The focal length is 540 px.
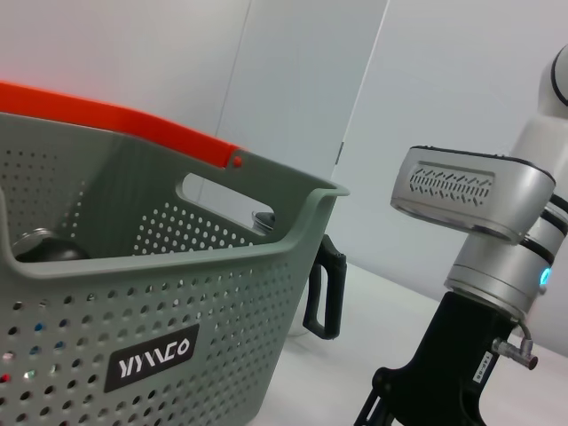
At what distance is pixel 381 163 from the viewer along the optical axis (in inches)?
38.36

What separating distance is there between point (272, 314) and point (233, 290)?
6.5 cm

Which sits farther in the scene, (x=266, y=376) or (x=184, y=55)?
(x=184, y=55)

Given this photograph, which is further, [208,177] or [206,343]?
[208,177]

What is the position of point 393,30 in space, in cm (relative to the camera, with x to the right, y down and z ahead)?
(20.2, -32.6, 95.3)

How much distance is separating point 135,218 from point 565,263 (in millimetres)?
663

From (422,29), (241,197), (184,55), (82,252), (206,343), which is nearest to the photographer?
(206,343)

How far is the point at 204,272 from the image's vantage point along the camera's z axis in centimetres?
27.6

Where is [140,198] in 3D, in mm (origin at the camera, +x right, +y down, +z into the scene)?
(-130, -17, 511)

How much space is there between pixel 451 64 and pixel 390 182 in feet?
0.720

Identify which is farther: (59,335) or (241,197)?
(241,197)

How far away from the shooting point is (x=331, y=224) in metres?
1.027

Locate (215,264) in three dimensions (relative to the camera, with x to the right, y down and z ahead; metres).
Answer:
(-0.033, 0.025, 0.279)

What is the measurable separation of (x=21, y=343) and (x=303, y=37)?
63.3 centimetres

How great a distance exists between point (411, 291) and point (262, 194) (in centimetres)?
55.4

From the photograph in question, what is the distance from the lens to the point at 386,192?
972 mm

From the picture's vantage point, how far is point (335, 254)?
55.7 cm

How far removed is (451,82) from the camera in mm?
910

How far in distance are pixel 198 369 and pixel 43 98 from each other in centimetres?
27.0

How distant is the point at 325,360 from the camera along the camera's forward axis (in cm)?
56.7

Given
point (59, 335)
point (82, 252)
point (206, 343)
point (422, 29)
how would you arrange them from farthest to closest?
1. point (422, 29)
2. point (82, 252)
3. point (206, 343)
4. point (59, 335)

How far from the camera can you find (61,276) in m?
0.201

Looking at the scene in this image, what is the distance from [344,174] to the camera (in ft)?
3.311
